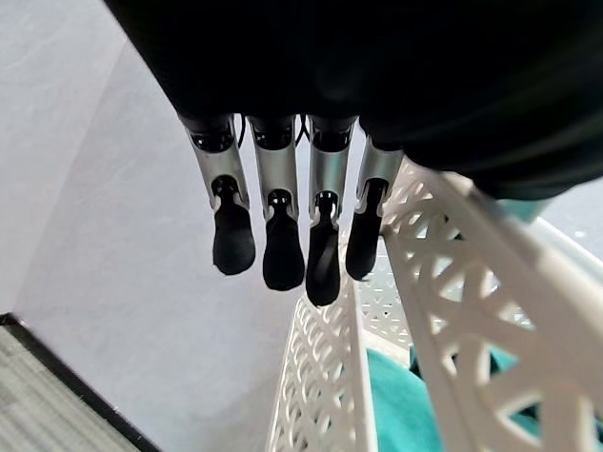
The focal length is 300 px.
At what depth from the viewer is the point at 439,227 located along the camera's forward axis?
112 millimetres

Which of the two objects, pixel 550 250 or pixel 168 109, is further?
pixel 168 109

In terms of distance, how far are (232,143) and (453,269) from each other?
0.09 metres

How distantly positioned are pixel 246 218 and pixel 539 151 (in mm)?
86

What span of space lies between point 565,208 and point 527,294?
0.70 m

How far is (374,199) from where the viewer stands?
4.62 inches

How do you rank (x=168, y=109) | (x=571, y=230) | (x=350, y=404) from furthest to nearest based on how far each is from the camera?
1. (x=168, y=109)
2. (x=571, y=230)
3. (x=350, y=404)

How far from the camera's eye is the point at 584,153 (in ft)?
0.19

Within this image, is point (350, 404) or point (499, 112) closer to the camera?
point (499, 112)

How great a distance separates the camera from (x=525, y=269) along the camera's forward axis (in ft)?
0.24

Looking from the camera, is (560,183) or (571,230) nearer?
(560,183)

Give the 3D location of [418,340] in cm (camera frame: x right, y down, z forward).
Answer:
(3.9, 3.8, 9.7)

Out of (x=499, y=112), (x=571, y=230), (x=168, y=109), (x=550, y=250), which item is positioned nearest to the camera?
(x=499, y=112)

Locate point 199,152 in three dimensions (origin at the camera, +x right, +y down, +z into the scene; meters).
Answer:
(-0.033, -0.024, 0.100)

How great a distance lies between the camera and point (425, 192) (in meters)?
0.13

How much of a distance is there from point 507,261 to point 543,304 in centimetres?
1.5

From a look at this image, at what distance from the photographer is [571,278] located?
6.5 cm

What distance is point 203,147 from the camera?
0.321ft

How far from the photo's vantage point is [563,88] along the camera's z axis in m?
0.05

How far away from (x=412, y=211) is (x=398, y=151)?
32 mm

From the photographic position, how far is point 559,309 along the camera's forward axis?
0.06 meters

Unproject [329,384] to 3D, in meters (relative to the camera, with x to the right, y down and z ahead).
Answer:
(0.012, 0.071, 0.130)
